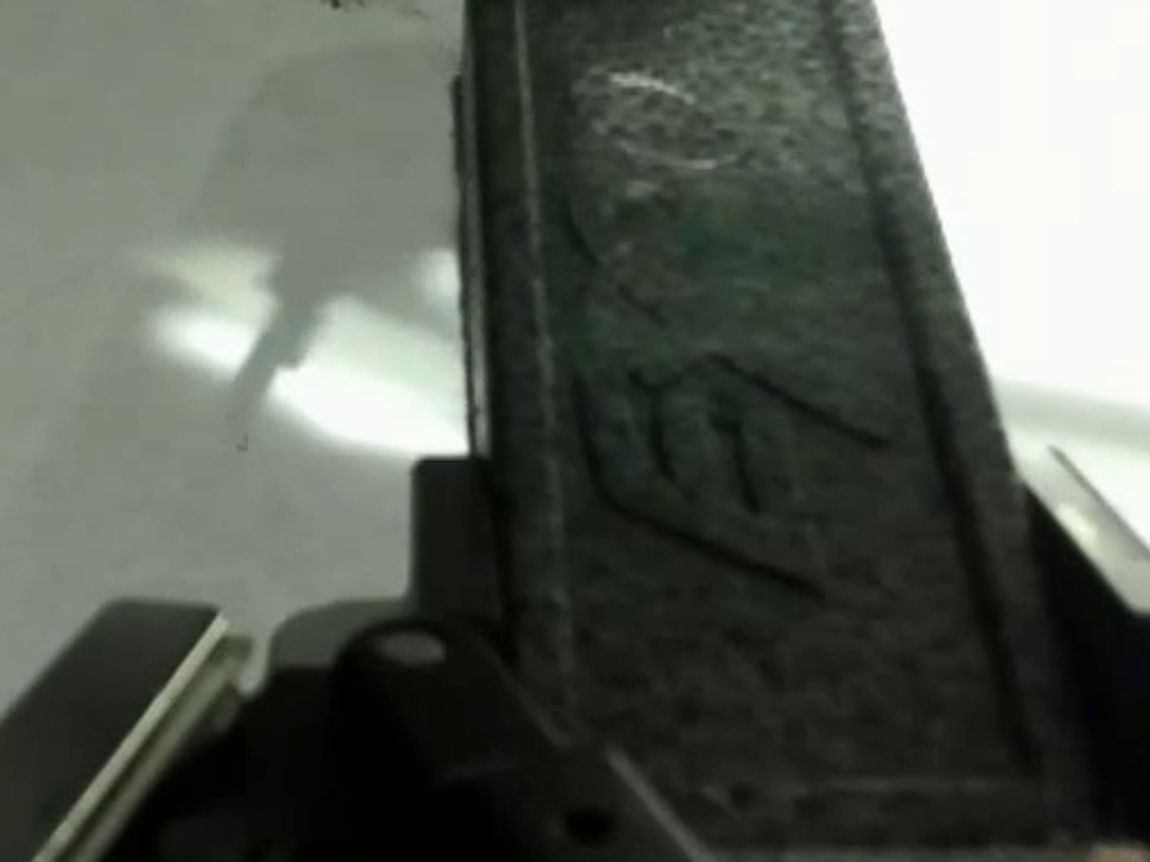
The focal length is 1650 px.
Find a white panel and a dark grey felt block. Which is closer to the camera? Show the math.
White panel: at (59, 253), depth ≈ 28.2 cm
Dark grey felt block: at (736, 231), depth ≈ 17.2 cm
Compare the depths: 17.2 < 28.2
Closer to the camera: dark grey felt block
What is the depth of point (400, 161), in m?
0.264
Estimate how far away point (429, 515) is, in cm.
15.1
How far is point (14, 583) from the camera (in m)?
0.297
